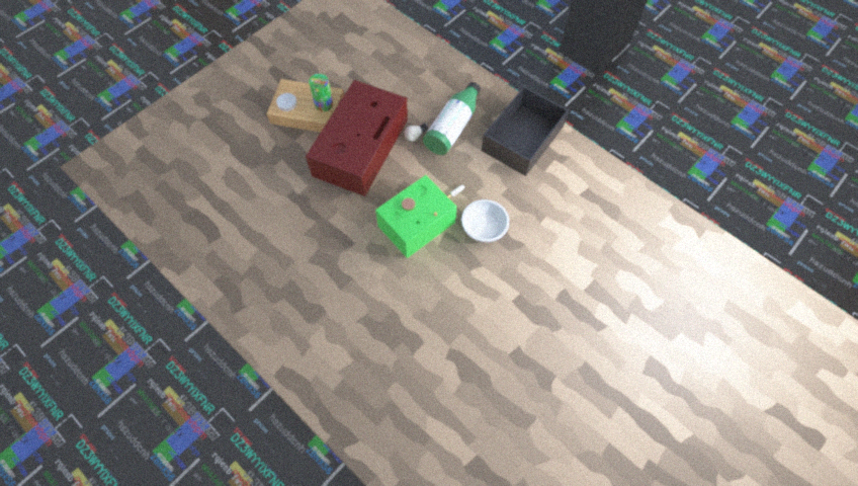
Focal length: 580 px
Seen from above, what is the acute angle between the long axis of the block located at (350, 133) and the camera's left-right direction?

67°.

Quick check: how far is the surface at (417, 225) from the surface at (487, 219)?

154 millimetres.

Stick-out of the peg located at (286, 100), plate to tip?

10 millimetres.

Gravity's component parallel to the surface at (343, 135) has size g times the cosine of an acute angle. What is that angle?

90°.

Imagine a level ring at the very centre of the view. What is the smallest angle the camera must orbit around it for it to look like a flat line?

63°.

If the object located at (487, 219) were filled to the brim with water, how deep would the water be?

23 millimetres.

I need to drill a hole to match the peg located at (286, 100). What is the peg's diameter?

40 millimetres.

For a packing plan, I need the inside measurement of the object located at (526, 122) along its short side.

102 millimetres.

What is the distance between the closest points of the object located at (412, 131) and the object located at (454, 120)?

10 millimetres.

